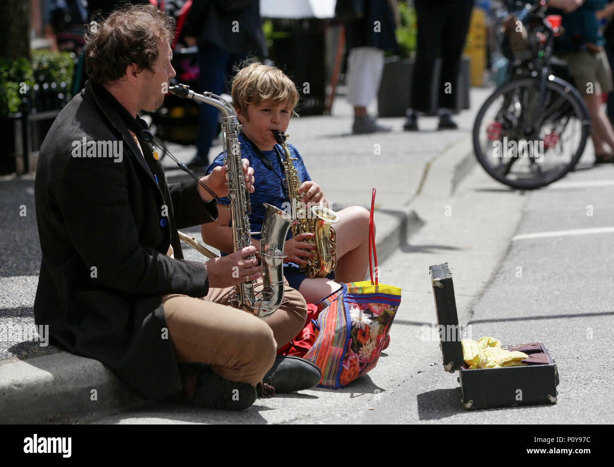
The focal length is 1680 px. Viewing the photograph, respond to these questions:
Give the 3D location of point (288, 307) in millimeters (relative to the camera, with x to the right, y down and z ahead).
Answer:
(-73, 290, 6613)

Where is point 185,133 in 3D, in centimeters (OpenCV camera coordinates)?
(-109, -90, 1505)

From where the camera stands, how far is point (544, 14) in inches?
586

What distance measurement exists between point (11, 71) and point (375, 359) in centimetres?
776

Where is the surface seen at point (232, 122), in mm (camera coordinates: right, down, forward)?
(-294, -437, 6590)

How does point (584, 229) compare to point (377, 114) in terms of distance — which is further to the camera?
point (377, 114)

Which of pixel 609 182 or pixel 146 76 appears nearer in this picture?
pixel 146 76

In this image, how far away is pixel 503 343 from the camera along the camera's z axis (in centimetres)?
745

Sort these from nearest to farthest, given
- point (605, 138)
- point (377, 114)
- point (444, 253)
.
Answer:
1. point (444, 253)
2. point (605, 138)
3. point (377, 114)

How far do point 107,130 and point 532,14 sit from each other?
9010 mm

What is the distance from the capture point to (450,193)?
14.2 metres

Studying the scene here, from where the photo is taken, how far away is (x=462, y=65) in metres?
24.1

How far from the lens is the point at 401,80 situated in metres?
22.2

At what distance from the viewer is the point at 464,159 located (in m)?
15.9

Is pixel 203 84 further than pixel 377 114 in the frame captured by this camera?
No

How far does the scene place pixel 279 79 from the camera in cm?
735

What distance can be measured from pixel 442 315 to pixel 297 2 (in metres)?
16.2

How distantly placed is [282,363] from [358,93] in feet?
40.1

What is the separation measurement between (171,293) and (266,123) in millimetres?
1841

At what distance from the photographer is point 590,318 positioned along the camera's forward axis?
317 inches

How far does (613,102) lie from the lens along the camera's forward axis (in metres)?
18.7

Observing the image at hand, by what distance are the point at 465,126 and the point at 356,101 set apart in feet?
7.55

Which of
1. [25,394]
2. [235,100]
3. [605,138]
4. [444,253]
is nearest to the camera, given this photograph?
[25,394]
